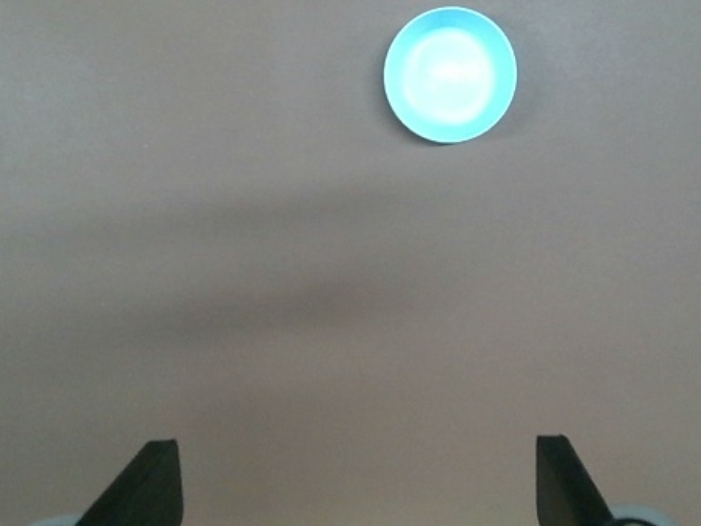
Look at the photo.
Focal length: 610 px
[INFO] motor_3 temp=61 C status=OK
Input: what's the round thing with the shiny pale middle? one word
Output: Bowl
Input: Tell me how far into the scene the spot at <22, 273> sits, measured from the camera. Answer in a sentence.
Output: The spot at <22, 273> lies at roughly 67.9 centimeters from the camera.
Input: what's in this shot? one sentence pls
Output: A light blue bowl sits on a plain brownish-grey surface, with two dark gripper fingers poking in at the bottom edge.
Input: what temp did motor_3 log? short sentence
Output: Motor_3 logged 61 C.
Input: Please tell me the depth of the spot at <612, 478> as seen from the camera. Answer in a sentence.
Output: The spot at <612, 478> is at a depth of 65.6 centimeters.
